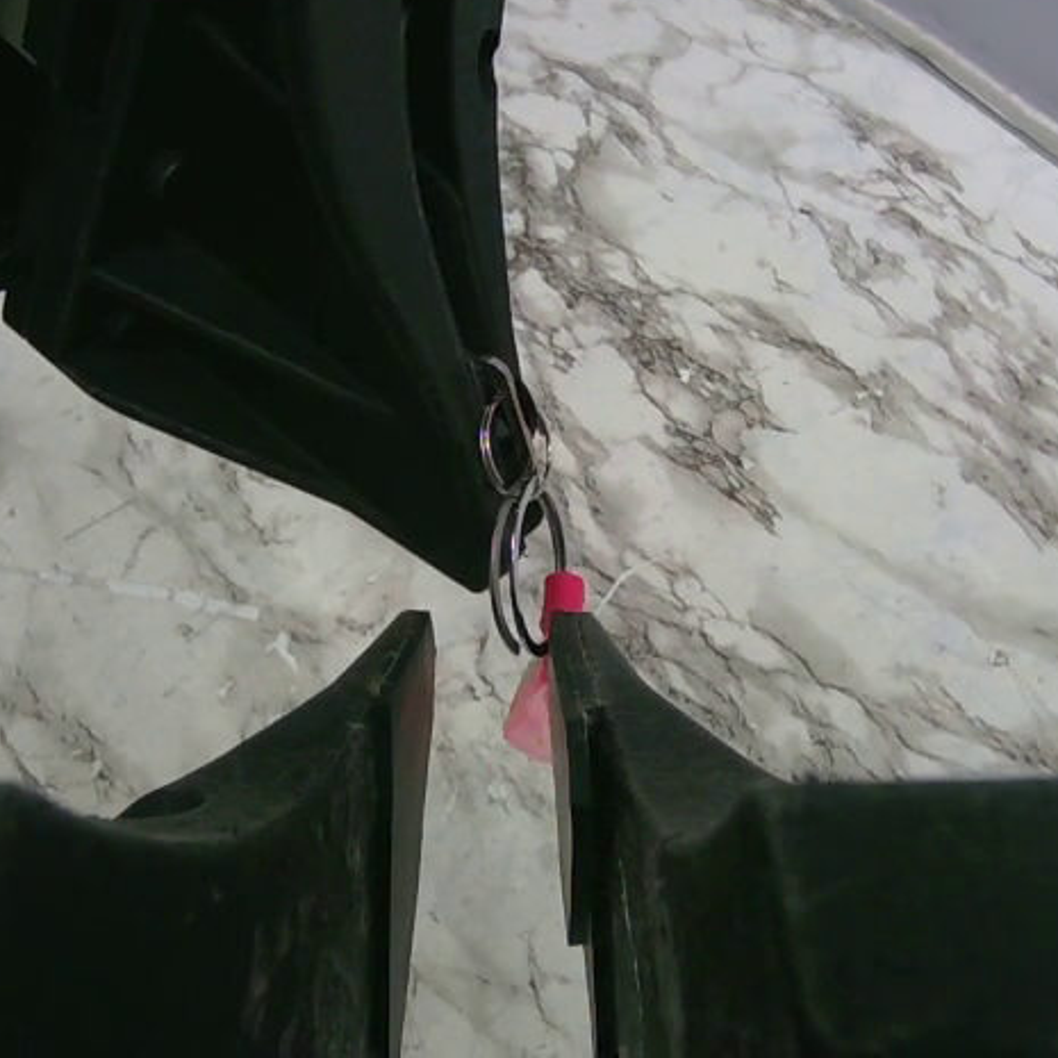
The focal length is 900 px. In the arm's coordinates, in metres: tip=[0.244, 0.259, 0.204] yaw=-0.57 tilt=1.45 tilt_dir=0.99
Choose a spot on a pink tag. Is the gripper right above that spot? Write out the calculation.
Pink tag: pixel (565, 592)
Spot straight below the gripper: (466, 868)
Gap right in the picture ≈ 0.014 m
Gap up in the picture ≈ 0.011 m
Picture right, in the arm's axes = (cos(yaw), sin(yaw)) = (cos(-0.57), sin(-0.57)) = (0.842, -0.540)
Picture up, in the arm's axes = (-sin(yaw), cos(yaw)) = (0.540, 0.842)
Move = gap right × picture right + gap up × picture up = 0.014 × (0.842, -0.540) + 0.011 × (0.540, 0.842) = (0.018, 0.002) m
Goal = tip + move = (0.244, 0.259) + (0.018, 0.002) = (0.262, 0.261) m
Distance to move = √(0.018² + 0.002²) = 0.018 m
Lined up (within 0.02 m)? 0.018 < 0.02, so yes
